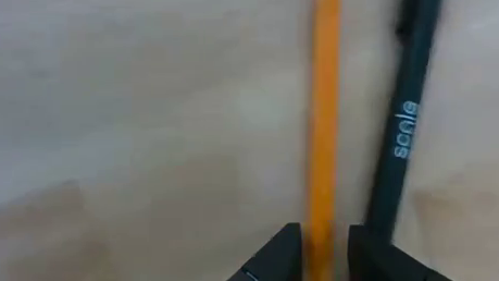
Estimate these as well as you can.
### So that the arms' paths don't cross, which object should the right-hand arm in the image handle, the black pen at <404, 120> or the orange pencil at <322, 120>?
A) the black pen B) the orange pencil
A)

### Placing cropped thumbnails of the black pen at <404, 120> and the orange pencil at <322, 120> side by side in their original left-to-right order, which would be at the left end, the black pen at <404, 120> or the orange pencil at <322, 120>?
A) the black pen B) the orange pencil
B)

